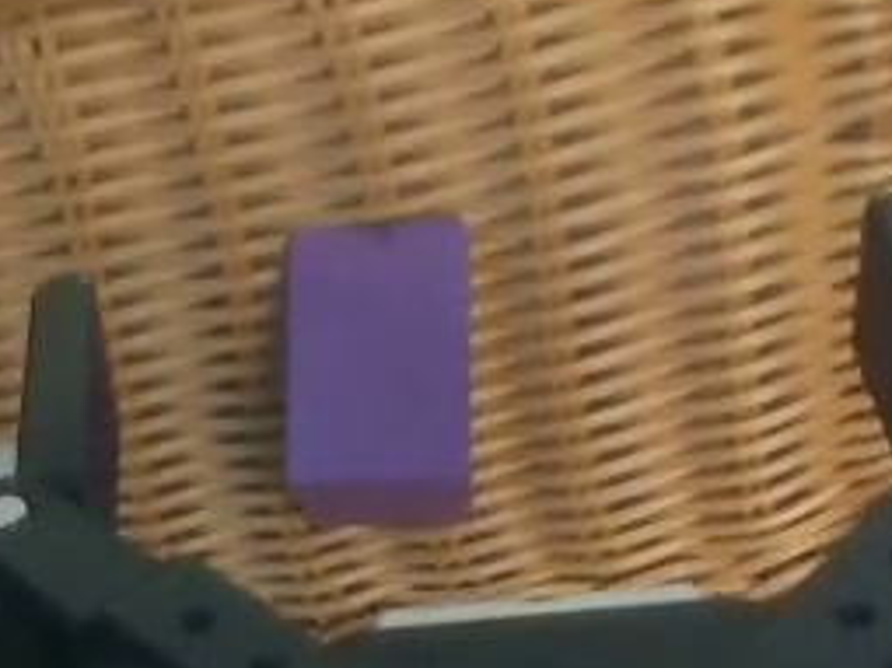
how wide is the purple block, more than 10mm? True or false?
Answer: True.
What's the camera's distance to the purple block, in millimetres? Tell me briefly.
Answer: About 345mm from the camera.
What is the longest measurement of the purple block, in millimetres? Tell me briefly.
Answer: I'd guess 51mm.
